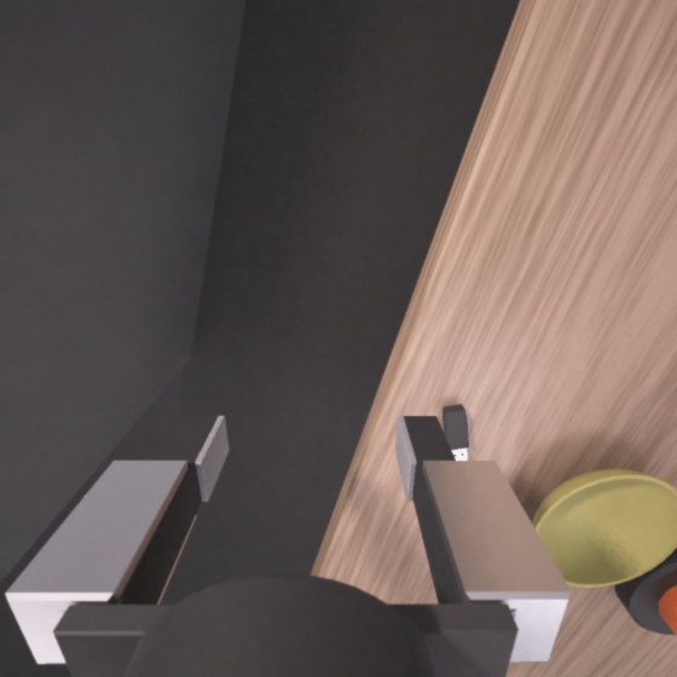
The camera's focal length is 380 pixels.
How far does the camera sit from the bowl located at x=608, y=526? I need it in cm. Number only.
28.6

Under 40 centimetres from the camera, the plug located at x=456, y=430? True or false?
True.

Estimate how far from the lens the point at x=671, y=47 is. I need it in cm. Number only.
17.9

